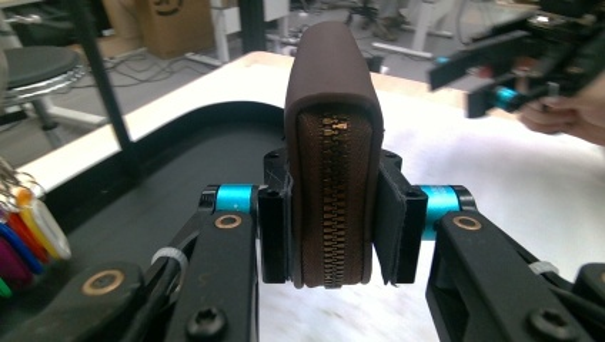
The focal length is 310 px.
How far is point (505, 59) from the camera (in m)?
0.274
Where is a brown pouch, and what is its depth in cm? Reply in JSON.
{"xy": [334, 130], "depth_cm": 8.0}
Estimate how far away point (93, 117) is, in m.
1.507
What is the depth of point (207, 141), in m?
0.355
